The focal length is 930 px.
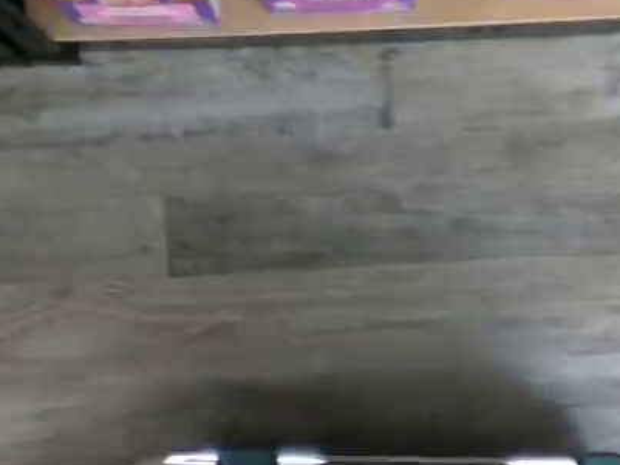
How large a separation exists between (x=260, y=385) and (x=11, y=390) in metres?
0.260

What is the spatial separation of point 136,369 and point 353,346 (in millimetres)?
226

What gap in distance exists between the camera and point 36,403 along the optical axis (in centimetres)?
96.3

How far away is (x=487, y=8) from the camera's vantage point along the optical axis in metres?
0.912

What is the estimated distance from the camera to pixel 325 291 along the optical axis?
3.144 ft

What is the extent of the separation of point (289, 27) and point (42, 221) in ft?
1.073

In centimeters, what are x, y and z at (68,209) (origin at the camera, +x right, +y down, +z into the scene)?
(-25.3, -2.4, 98.1)

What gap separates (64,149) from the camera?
3.240 feet

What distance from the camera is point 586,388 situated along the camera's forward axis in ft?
3.070

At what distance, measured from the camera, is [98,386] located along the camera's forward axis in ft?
3.154

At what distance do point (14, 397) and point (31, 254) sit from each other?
0.151m

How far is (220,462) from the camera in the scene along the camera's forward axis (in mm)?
608

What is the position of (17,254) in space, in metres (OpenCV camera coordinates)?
(-0.306, 0.023, 0.979)

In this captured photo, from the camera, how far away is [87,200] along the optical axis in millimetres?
981

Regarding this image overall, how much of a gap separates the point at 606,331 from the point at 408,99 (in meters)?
0.310

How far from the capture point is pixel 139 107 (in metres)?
0.988

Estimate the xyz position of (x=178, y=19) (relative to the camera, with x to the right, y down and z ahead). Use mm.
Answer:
(-122, -197, 882)

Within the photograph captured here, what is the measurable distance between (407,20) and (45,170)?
15.86 inches
